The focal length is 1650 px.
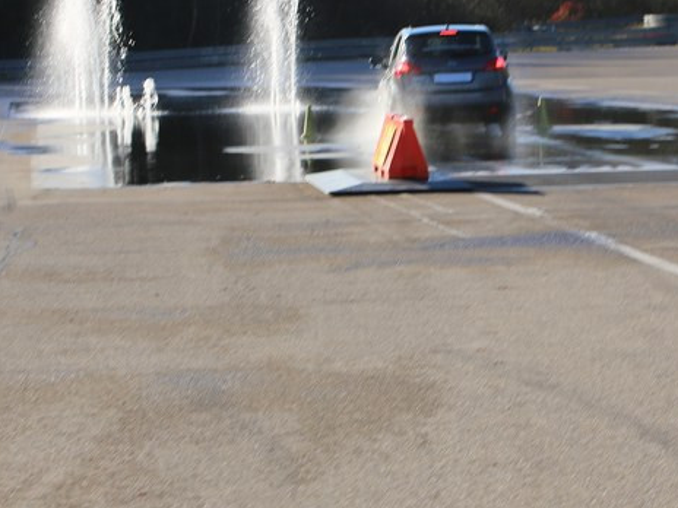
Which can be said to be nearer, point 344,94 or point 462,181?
point 462,181

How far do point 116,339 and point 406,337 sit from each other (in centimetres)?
169

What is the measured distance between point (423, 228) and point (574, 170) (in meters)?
5.35

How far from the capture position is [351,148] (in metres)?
23.3

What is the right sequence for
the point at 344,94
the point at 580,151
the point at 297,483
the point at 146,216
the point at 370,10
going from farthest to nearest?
1. the point at 370,10
2. the point at 344,94
3. the point at 580,151
4. the point at 146,216
5. the point at 297,483

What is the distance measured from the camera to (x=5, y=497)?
644 cm

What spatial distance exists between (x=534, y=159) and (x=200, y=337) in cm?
1162

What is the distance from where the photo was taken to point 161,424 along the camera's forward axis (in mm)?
7572

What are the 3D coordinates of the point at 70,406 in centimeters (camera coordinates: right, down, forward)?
(-128, 73, 794)

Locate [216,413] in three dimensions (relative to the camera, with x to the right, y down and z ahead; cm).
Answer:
(-57, 74, 775)

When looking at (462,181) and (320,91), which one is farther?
(320,91)

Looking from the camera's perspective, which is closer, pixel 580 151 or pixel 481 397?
pixel 481 397

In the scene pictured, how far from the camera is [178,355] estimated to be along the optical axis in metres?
9.14

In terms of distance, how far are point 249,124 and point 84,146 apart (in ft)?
15.6

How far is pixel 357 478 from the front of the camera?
6.63 m

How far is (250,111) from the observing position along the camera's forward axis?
3346 cm

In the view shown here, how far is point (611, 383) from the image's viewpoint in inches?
323

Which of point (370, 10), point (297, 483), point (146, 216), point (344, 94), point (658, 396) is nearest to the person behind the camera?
point (297, 483)

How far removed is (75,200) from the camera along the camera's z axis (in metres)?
17.4

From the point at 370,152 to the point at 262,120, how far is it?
8287 millimetres

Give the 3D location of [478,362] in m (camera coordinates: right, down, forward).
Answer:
(0.74, 0.57, 8.80)

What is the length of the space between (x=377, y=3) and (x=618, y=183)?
195ft

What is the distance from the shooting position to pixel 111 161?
73.8ft
